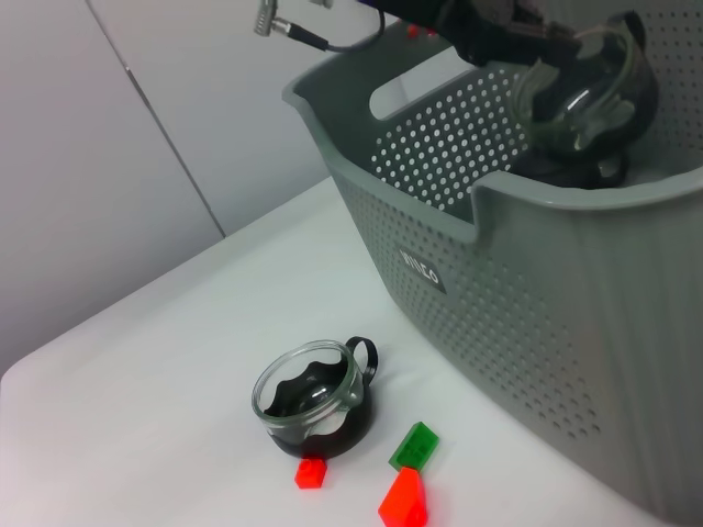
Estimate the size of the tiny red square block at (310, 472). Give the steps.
Real size ≈ 1.9 cm
Opposite edges: (310, 458), (310, 488)
Size in pixels = 488 - 458 = 30 px
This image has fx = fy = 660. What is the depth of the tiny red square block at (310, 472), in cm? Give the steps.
Depth = focal length × real size / size in pixels = 660 × 1.9 / 30 = 41.8 cm
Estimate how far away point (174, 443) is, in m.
0.52
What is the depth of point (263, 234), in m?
0.77
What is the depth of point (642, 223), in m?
0.21
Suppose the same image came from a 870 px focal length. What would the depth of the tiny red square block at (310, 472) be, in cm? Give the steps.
Depth = focal length × real size / size in pixels = 870 × 1.9 / 30 = 55.1 cm
